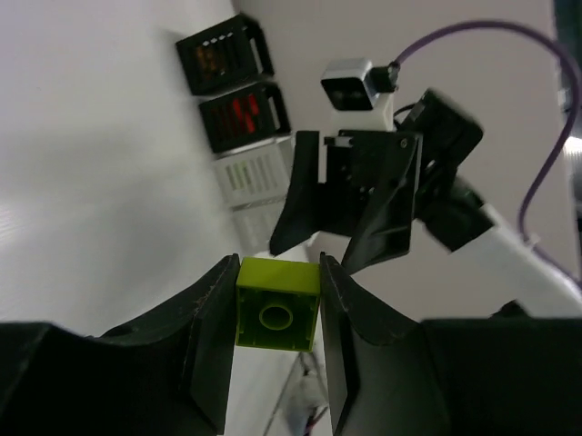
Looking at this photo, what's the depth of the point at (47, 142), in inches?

The camera is 11.7 inches from the point at (47, 142).

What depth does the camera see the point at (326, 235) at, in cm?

Maybe 89.1 centimeters.

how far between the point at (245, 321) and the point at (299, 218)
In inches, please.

About 7.5 inches, straight-line.

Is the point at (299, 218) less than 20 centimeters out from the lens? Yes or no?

No

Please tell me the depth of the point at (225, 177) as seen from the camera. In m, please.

That's 0.537 meters.

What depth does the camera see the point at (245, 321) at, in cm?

The camera is 13.8 centimeters from the point at (245, 321).

